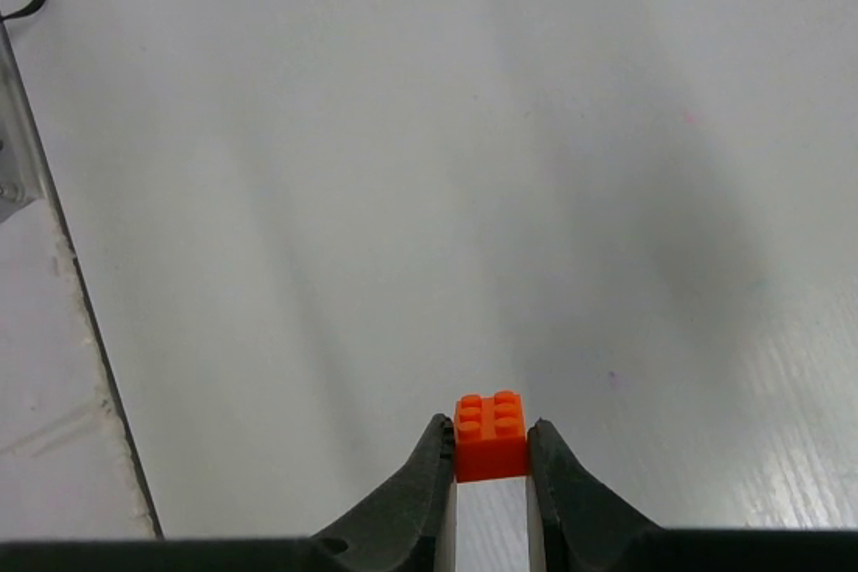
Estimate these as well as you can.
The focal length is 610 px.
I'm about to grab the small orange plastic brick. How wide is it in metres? about 0.014 m
